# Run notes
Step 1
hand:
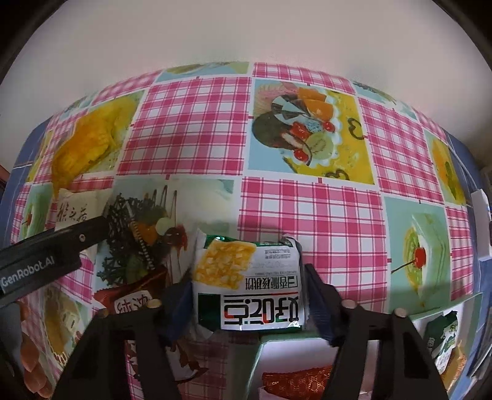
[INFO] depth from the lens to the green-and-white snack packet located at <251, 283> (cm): 9.7
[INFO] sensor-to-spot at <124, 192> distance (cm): 14.3
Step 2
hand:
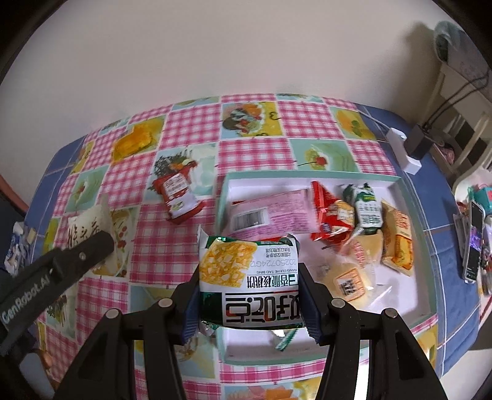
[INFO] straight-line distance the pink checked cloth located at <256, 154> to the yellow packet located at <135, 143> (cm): 24.2
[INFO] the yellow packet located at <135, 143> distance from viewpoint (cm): 30.9
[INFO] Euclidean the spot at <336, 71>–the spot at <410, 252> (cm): 43.5
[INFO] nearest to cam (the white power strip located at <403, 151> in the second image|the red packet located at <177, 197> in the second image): red packet
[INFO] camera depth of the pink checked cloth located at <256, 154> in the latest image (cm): 30.9
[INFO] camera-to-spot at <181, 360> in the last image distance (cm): 16.6
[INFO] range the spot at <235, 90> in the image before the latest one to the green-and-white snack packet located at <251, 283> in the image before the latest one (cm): 18.2
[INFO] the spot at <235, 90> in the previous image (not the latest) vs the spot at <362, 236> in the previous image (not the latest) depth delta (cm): 3.4
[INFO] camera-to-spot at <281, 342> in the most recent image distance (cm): 17.4
